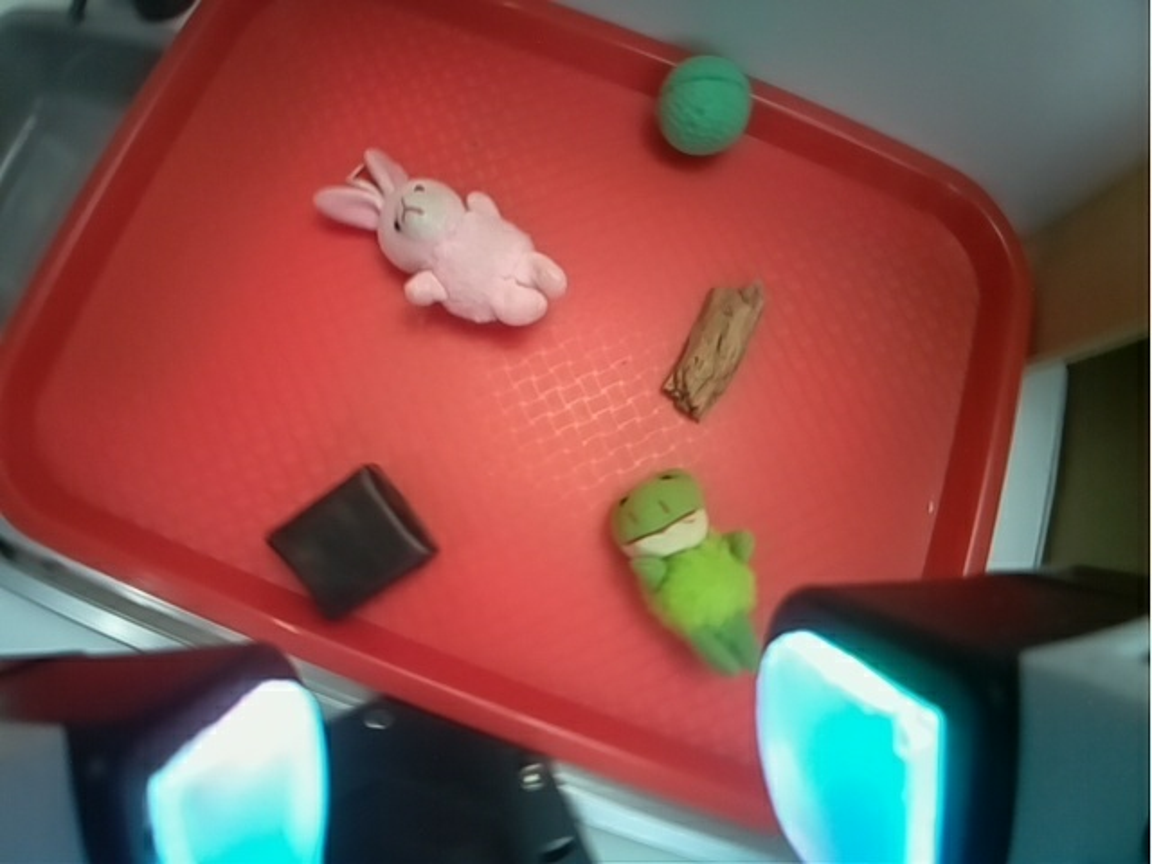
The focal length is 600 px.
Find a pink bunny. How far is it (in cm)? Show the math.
Pixel: (450, 242)
Opposite edges: (409, 274), (487, 195)
Size in pixels = sqrt((487 - 409)**2 + (274 - 195)**2) = 111 px
Actual size ~ 5.1 cm
Depth = focal length * actual size / size in pixels = 600 * 5.1 / 111 = 27.6 cm
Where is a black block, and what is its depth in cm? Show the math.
Pixel: (351, 537)
Opposite edges: (301, 584), (407, 504)
Size in pixels = sqrt((407 - 301)**2 + (584 - 504)**2) = 133 px
Actual size ~ 5.2 cm
Depth = focal length * actual size / size in pixels = 600 * 5.2 / 133 = 23.5 cm
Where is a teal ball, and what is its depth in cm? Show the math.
Pixel: (701, 103)
Opposite edges: (704, 54), (704, 155)
Size in pixels = 155 - 54 = 101 px
Actual size ~ 4.7 cm
Depth = focal length * actual size / size in pixels = 600 * 4.7 / 101 = 27.9 cm
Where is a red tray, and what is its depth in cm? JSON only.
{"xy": [162, 468], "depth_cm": 24.9}
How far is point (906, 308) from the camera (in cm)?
29.1
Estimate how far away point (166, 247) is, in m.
0.26
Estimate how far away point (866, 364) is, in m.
0.28
